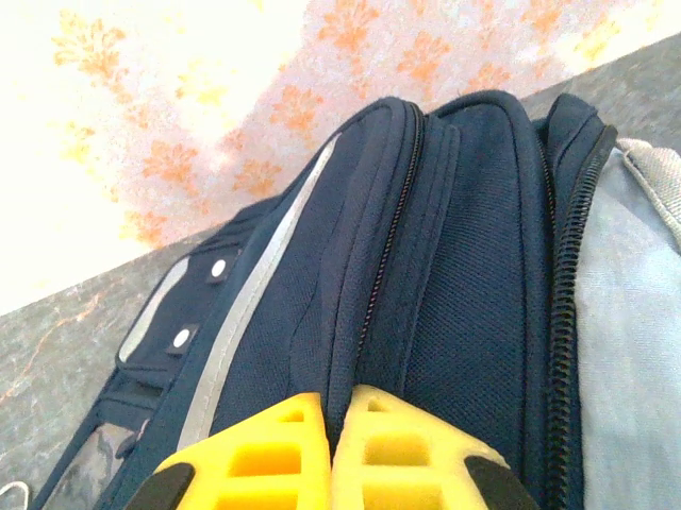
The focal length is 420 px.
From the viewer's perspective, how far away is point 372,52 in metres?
0.41

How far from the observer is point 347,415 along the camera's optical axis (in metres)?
0.08

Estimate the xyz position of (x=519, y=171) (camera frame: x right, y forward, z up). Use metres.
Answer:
(0.054, 0.121, 0.025)

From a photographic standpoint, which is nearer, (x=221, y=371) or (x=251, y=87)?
(x=221, y=371)

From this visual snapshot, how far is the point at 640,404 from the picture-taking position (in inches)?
3.83

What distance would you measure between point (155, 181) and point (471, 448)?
0.45 metres

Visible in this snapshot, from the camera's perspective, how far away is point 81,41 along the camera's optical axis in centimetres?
33.2

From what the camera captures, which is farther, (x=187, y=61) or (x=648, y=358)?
(x=187, y=61)

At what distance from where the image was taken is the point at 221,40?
36.4 centimetres

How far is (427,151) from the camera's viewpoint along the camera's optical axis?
5.23 inches

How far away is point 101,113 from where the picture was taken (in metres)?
0.38

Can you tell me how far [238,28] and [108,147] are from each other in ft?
0.56

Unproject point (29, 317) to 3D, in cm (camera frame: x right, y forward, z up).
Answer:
(-36.3, 49.2, -7.3)

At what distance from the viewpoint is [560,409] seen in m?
0.09

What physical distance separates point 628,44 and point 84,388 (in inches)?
28.73

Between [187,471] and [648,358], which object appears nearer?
[187,471]

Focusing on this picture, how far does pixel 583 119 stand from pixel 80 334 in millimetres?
502
